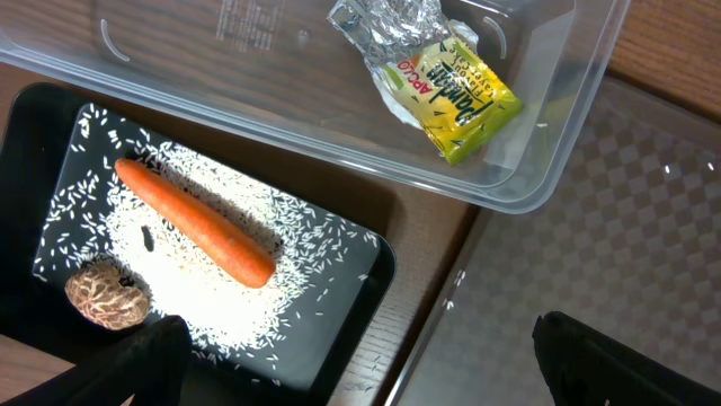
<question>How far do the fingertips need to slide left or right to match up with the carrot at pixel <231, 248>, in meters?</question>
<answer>left: 0.094 m</answer>
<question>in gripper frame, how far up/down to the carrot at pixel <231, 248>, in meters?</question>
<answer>down: 0.072 m</answer>
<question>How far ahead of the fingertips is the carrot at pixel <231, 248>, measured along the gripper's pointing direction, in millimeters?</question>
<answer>about 150 mm</answer>
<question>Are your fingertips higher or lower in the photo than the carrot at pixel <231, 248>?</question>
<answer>lower</answer>
